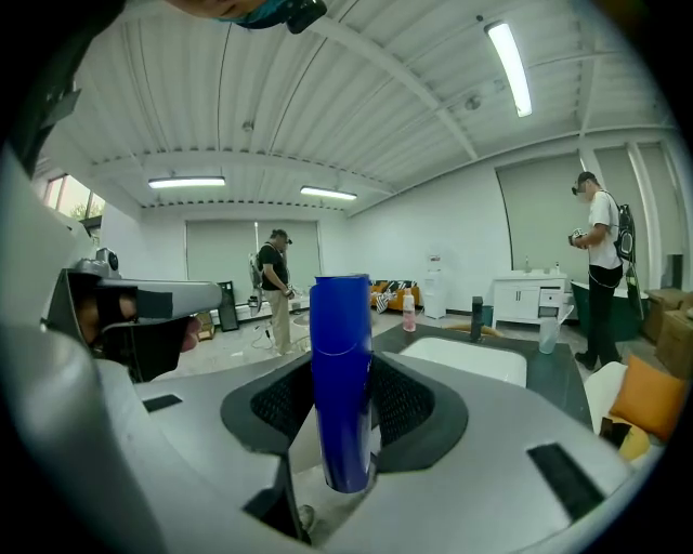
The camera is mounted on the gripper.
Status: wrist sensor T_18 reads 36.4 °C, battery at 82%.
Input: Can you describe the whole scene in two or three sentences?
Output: A gripper holds a shiny blue cylindrical object in a bright room with white walls and a ribbed white ceiling. Behind it is a dark counter with a white basin and a few containers. Two people wearing caps and backpack-like gear stand farther back, one on the left and one on the right.
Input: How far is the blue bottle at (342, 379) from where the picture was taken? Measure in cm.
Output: 8 centimeters
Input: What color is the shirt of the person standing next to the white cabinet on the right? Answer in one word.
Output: White
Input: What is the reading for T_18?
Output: T_18 reads 36.4 °C.
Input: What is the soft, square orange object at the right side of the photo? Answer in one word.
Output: Cushion
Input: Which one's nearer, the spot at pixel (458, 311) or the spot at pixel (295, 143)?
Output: the spot at pixel (295, 143)
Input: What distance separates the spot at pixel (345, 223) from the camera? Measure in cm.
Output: 489 centimeters
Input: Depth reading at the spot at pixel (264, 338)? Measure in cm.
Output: 245 centimeters
